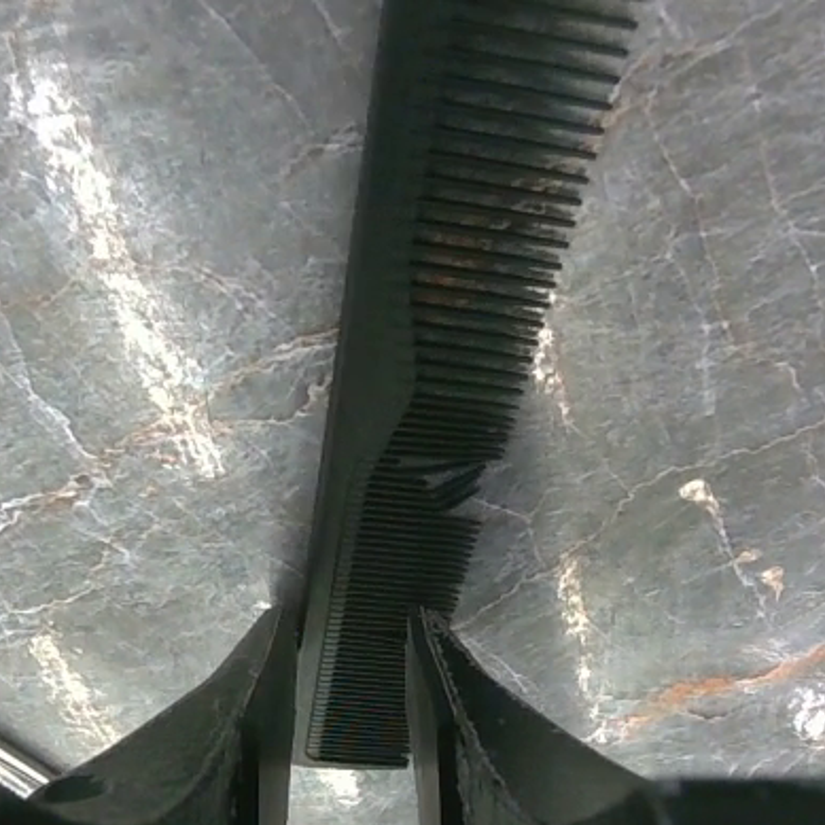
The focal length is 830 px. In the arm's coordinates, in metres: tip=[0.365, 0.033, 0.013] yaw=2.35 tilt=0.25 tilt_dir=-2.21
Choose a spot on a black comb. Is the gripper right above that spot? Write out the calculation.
Black comb: pixel (490, 94)
Spot straight below the gripper: (352, 626)
Error right in the image ~ 0.016 m
Error up in the image ~ 0.088 m
Image right, in the arm's axes = (cos(yaw), sin(yaw)) = (cos(2.35), sin(2.35)) = (-0.703, 0.711)
Image up, in the arm's axes = (-sin(yaw), cos(yaw)) = (-0.711, -0.703)
Move = error right * image right + error up * image up = 0.016 * (-0.703, 0.711) + 0.088 * (-0.711, -0.703) = (-0.074, -0.050) m
New position = tip + move = (0.365, 0.033) + (-0.074, -0.050) = (0.291, -0.017) m
Distance to move = sqrt((-0.074)**2 + (-0.050)**2) = 0.089 m
Lined up (within 0.02 m)? 0.089 >= 0.02, so no
